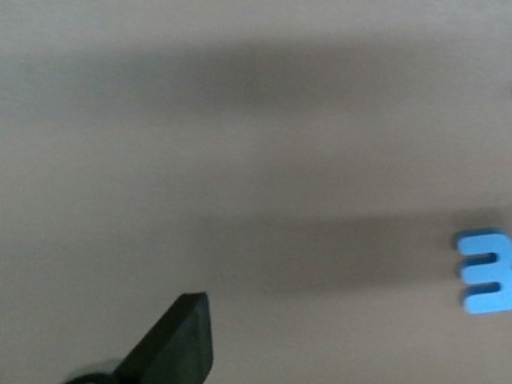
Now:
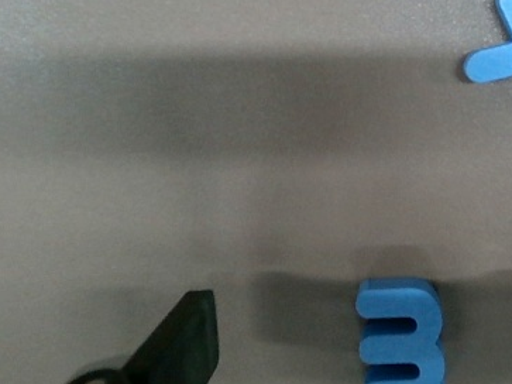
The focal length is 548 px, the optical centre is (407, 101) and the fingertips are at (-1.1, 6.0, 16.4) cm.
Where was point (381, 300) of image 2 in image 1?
[474, 243]
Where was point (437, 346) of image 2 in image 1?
out of view
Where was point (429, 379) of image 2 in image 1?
[508, 290]
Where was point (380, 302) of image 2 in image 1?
[473, 245]
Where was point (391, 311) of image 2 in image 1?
[481, 249]
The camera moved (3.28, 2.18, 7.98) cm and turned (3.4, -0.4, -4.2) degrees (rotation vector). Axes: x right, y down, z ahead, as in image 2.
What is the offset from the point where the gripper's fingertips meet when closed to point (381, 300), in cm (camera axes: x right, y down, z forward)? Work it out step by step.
In image 1: (474, 243)
Lens distortion: small
With the camera's turn undone = (474, 243) rotated by (-3.4, 0.4, 4.2) degrees = (467, 283)
Shift in x = 467 − 381 = 86 px
Pixels from centre = 467 − 407 = 60 px
Depth = (focal length × move right − pixels from centre × move ahead) ÷ shift = (548 × 3.28 − 60 × 7.98) ÷ 86 = (1797.44 − 478.8) ÷ 86 = 1318.64 ÷ 86 = 15.3 cm
Right of the camera = (x − centre x) × depth ÷ focal length = (381 − 407) × 15.3 ÷ 548 = -0.7 cm
Down from the camera = (y − centre y) × depth ÷ focal length = (300 − 101) × 15.3 ÷ 548 = 5.6 cm
From the fingertips = (right, down, depth) − fingertips = (-0.7, 5.6, 15.3) − (-1.1, 6.0, 16.4) = (0.4, -0.4, -1.1) cm
If I closed now, would that point be between the fingertips? yes
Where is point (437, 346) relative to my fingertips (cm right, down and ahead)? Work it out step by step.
In image 1: out of view, so can't triangulate
Estimated depth ≈ 15.1 cm
Right of the camera = (x − centre x) × depth ÷ focal length = (437 − 407) × 15.1 ÷ 548 = 0.8 cm
Down from the camera = (y − centre y) × depth ÷ focal length = (346 − 101) × 15.1 ÷ 548 = 6.8 cm
From the fingertips = (right, down, depth) − fingertips = (0.8, 6.8, 15.1) − (-1.1, 6.0, 16.4) = (1.9, 0.8, -1.3) cm
If I closed now, would that point be between the fingertips? yes
